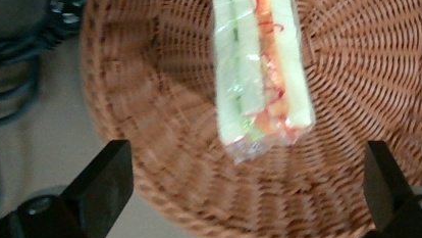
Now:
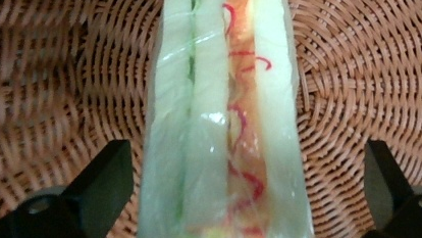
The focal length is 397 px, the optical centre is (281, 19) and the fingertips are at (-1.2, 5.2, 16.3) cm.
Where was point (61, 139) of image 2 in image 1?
[149, 96]
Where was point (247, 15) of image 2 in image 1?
[266, 0]
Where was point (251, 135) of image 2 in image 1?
[274, 66]
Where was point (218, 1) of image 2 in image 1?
out of view
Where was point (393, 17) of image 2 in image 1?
out of view
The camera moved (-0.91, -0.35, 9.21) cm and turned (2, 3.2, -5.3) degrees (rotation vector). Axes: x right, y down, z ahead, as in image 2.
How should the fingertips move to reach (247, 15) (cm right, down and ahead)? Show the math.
In image 1: (266, 0)
Lens distortion: small
Without the rotation = (266, 0) rotated by (-2, -3.2, 5.3) degrees = (245, 11)
Shift in y = 11 - 15 = -4 px, too small to triangulate
Estimated depth: about 15.6 cm
Right of the camera = (x - centre x) * depth / focal length = (247 - 281) * 15.6 / 397 = -1.3 cm
Down from the camera = (y - centre y) * depth / focal length = (15 - 19) * 15.6 / 397 = -0.2 cm
Offset = (right, down, depth) - fingertips = (-1.3, -0.2, 15.6) - (-1.2, 5.2, 16.3) = (-0.1, -5.4, -0.7) cm
Between the fingers? no
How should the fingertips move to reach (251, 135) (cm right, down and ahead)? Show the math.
In image 1: (274, 66)
Lens distortion: small
Without the rotation = (274, 66) rotated by (-2, -3.2, 5.3) degrees = (247, 78)
Shift in y = 78 - 135 = -57 px
Pixels from centre = 78 - 19 = 59 px
Depth = (focal length * move down - pixels from centre * move ahead) / shift = (397 * (-0.35) - 59 * 9.21) / (-57) = (-138.95 - 543.39) / (-57) = -682.34 / (-57) = 12.0 cm
Right of the camera = (x - centre x) * depth / focal length = (251 - 281) * 12.0 / 397 = -0.9 cm
Down from the camera = (y - centre y) * depth / focal length = (135 - 19) * 12.0 / 397 = 3.5 cm
Offset = (right, down, depth) - fingertips = (-0.9, 3.5, 12.0) - (-1.2, 5.2, 16.3) = (0.3, -1.7, -4.3) cm
Between the fingers? no
